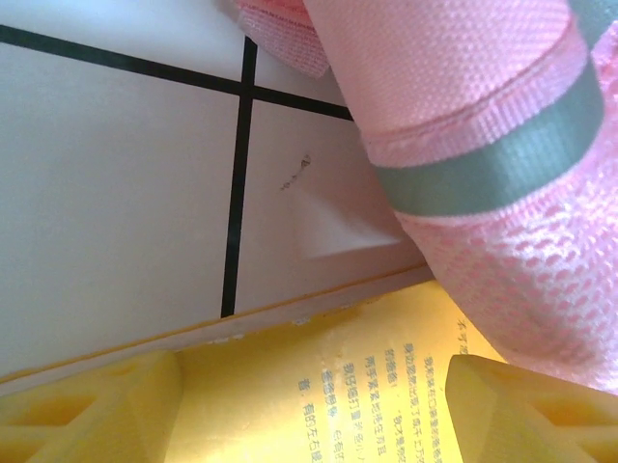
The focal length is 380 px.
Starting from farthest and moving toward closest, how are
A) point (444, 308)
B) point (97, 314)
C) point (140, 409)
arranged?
point (444, 308) → point (97, 314) → point (140, 409)

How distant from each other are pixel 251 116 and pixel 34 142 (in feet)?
0.173

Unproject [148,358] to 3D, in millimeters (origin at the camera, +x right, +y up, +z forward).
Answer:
(-36, -28, 85)

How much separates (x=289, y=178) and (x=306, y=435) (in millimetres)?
80

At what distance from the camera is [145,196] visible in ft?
0.320

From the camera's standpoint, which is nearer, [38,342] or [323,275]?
[38,342]

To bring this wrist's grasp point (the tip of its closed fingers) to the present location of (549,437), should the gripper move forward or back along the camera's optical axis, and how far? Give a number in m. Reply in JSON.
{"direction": "back", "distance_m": 0.035}

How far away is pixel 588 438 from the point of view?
0.192 feet

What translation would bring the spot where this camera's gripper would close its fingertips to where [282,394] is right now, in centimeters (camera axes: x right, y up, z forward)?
(-0.9, -1.5, 2.1)

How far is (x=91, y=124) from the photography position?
91mm

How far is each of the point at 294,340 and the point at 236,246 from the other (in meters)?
0.034

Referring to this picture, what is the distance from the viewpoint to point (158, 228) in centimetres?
10.0

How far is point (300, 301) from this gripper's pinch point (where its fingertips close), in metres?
0.028

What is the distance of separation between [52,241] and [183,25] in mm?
64

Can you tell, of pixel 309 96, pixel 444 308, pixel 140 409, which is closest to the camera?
pixel 140 409

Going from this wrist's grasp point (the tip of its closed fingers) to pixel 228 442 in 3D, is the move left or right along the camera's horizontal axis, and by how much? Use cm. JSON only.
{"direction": "left", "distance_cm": 2.4}

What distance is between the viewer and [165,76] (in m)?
0.098

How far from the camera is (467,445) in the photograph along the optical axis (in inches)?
3.31

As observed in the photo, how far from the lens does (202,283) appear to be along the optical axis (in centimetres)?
10.5

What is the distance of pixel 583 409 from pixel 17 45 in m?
0.139

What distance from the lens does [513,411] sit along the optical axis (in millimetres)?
66

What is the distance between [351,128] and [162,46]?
5.8 cm

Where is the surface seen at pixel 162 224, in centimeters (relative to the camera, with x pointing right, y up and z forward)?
(-3.8, 0.2, 10.0)

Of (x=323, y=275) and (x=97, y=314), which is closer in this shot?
(x=97, y=314)

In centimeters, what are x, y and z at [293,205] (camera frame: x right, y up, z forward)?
(-0.4, 0.8, 11.5)

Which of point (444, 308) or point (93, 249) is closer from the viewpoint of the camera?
point (93, 249)

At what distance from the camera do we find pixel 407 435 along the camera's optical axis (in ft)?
0.443
